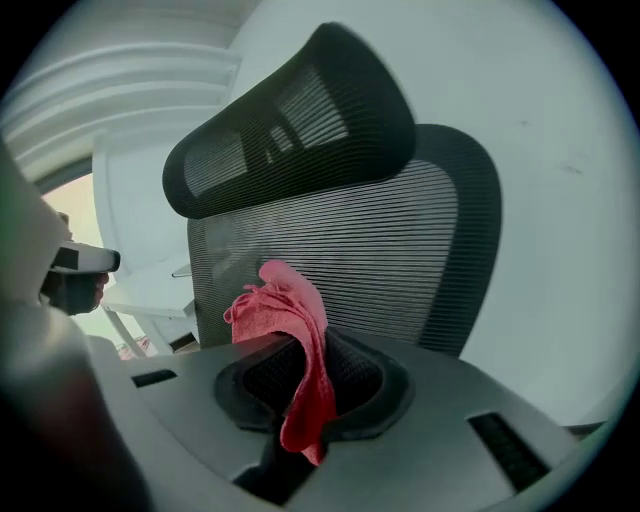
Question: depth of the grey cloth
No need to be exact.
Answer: not found

Question: Where in the image can you see a red cloth?
Answer: <311, 345>

Question: How far is the spot at pixel <296, 228> located from the spot at pixel <190, 186>? No need to be exact.
Answer: 0.20 m

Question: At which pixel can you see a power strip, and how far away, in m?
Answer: not in this picture

